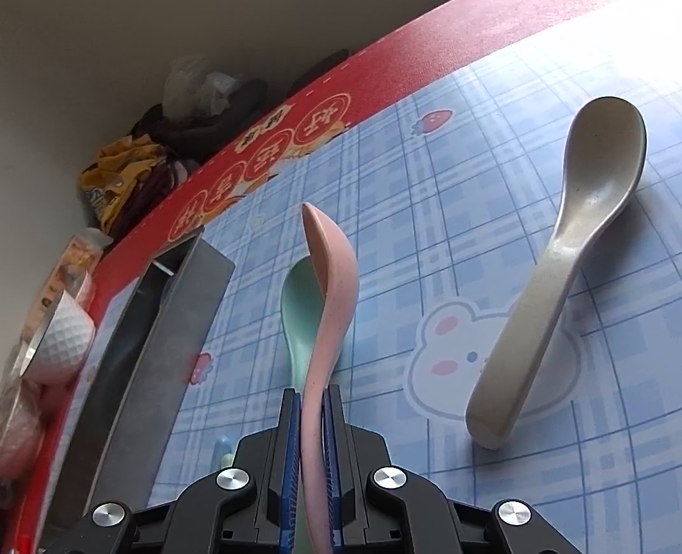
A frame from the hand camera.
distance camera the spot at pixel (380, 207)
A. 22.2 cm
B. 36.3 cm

A

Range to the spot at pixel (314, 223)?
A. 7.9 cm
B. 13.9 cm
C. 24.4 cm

B

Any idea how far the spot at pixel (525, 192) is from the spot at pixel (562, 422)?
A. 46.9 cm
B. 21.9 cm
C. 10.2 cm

C

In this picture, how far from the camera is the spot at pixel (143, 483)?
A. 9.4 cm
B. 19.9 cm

B

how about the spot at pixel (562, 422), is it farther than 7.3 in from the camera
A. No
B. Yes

A

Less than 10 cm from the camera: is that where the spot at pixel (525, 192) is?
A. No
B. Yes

A

